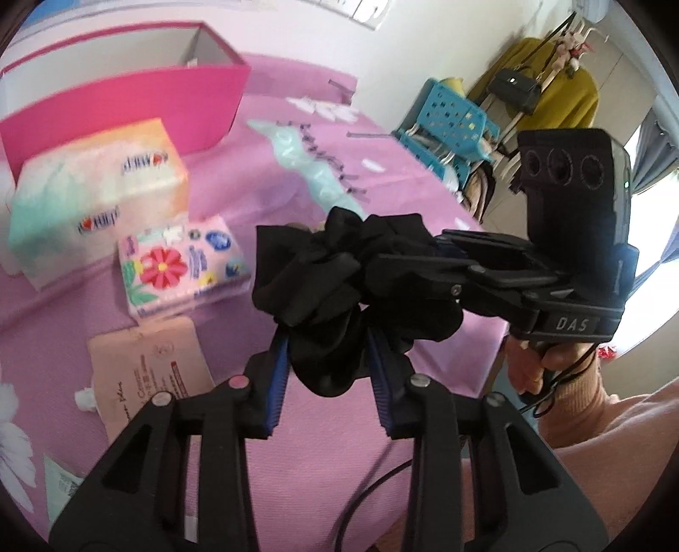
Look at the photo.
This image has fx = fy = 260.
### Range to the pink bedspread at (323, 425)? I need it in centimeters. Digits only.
13

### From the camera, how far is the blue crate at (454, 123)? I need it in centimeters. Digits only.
62

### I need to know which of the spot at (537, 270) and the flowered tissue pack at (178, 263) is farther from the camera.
flowered tissue pack at (178, 263)

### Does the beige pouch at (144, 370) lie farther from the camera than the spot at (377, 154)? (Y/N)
N

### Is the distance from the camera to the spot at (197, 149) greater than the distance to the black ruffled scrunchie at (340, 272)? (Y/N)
Y

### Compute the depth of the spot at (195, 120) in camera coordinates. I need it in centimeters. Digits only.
18

